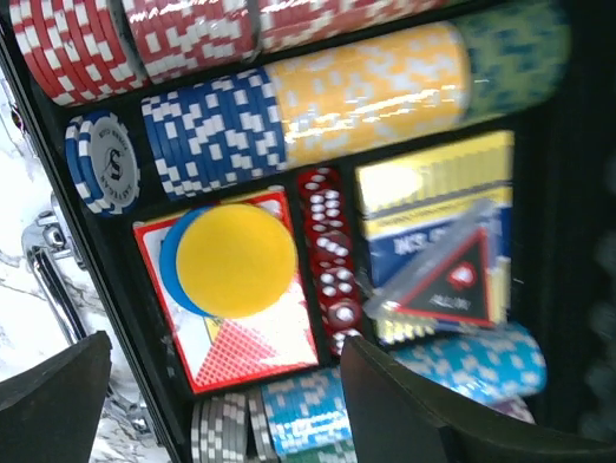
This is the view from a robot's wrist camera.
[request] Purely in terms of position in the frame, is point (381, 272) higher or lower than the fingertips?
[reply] higher
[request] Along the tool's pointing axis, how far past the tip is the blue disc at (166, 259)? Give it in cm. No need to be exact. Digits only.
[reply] 5
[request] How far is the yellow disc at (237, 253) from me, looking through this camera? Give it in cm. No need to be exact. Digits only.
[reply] 19
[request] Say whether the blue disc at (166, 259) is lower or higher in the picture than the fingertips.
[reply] higher
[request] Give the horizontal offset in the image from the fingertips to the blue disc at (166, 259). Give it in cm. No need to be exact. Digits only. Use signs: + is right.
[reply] -3
